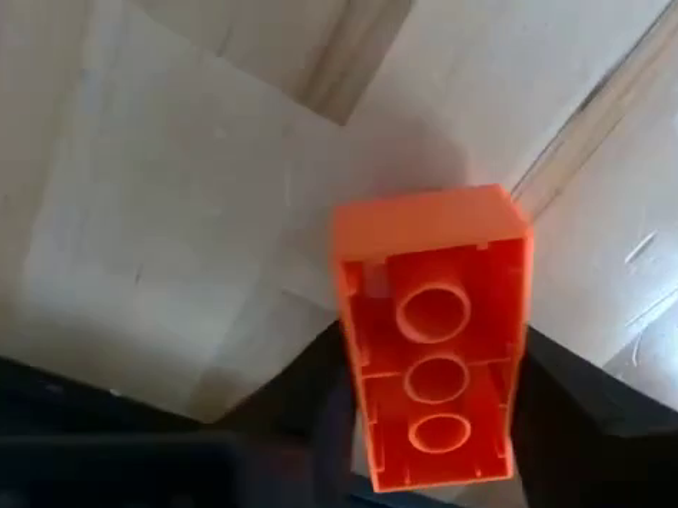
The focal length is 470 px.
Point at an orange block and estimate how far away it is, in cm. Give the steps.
Location: (432, 259)
Edges: (348, 351), (524, 328)
Size in pixels = sqrt((524 - 348)**2 + (351 - 328)**2) = 177 px
Real size ~ 3.1 cm
Depth = focal length * real size / size in pixels = 470 * 3.1 / 177 = 8.2 cm
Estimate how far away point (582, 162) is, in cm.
8.6
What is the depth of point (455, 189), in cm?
8.6
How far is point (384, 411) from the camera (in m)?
0.10
